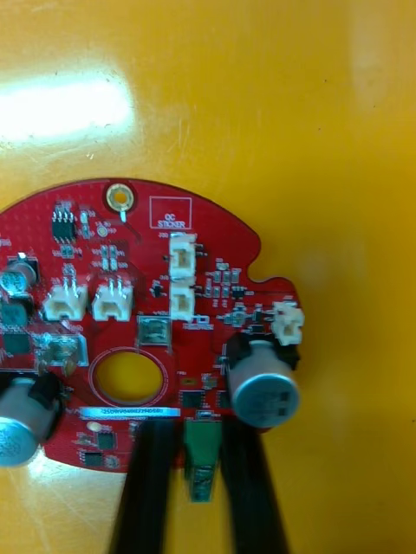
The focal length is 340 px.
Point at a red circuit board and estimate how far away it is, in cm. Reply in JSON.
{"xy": [224, 253], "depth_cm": 8.3}
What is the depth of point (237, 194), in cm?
9.1
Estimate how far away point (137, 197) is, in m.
0.078
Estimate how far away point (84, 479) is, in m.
0.107
